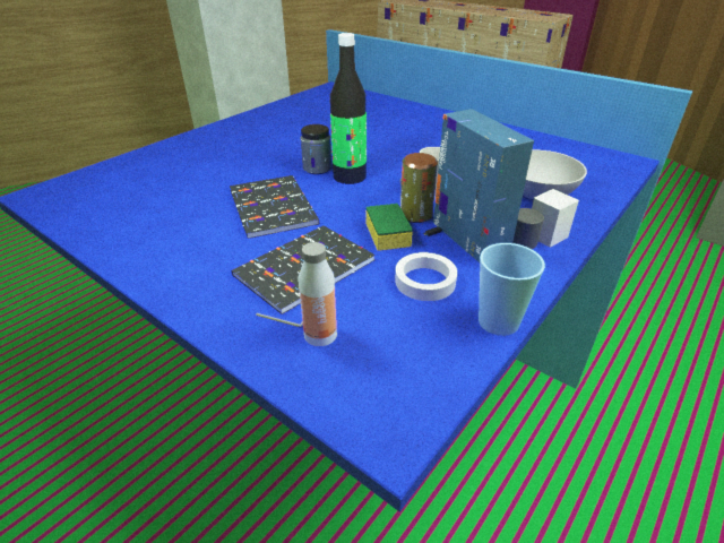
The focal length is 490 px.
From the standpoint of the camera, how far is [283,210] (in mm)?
989

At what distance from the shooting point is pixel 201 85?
2.207 meters

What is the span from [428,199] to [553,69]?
60.6 centimetres

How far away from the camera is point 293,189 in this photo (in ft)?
3.485

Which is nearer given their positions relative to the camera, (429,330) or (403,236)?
(429,330)

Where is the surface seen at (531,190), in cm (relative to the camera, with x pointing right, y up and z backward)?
(34.1, 16.3, -99.4)

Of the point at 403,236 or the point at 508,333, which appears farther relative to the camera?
the point at 403,236

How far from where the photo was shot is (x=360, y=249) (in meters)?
0.880

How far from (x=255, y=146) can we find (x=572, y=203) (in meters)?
0.795

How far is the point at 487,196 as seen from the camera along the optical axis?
79.2 cm

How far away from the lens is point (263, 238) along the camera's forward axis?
932 millimetres

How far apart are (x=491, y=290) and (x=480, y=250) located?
19.0cm

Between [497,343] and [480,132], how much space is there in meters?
0.327

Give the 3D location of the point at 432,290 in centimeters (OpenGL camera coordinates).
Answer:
(11.0, -2.9, -77.0)

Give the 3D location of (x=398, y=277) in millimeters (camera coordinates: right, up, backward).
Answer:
(59, -10, -794)

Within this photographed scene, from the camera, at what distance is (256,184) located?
1080 mm

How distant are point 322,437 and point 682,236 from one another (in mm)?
2513

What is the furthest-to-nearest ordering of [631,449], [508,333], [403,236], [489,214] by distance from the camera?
[631,449]
[403,236]
[489,214]
[508,333]

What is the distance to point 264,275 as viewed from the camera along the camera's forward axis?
82.0 cm

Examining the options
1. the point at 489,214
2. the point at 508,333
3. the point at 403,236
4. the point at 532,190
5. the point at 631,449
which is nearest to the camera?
the point at 508,333

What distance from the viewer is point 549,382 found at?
5.637 feet

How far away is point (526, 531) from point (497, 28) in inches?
76.07

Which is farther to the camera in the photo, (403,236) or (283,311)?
(403,236)
